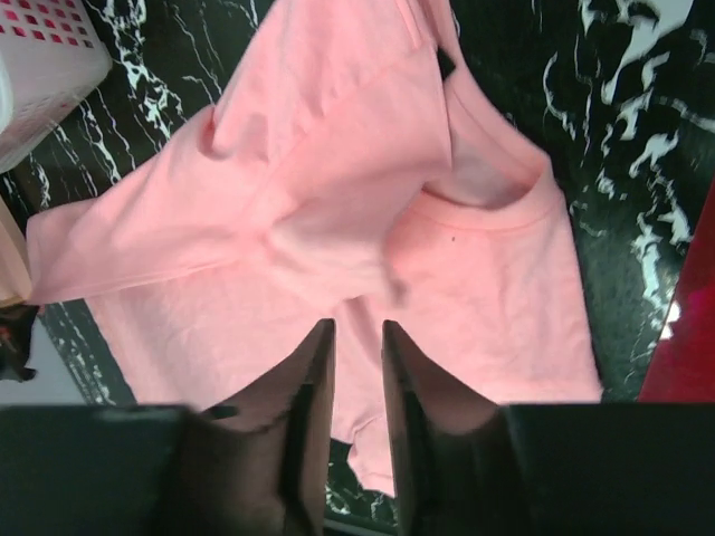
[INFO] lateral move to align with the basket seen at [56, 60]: left by 9 in
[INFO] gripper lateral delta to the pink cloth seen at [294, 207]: left by 2 in
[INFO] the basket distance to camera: 13 in
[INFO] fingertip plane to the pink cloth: 6 in
